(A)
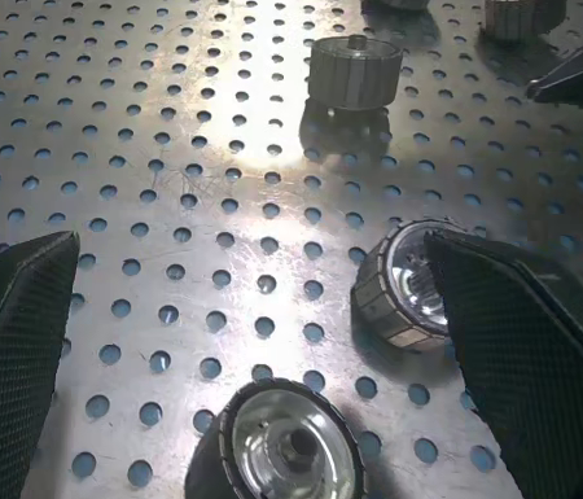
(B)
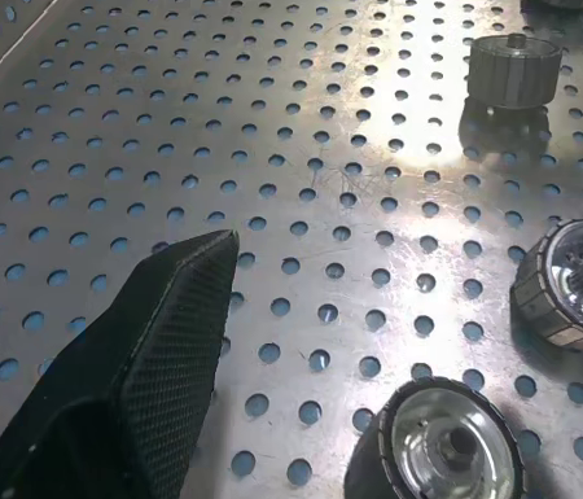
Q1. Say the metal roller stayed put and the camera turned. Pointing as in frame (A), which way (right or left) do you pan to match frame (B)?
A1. left

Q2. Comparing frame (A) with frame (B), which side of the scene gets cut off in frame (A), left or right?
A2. left

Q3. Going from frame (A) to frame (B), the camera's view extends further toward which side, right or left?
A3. left

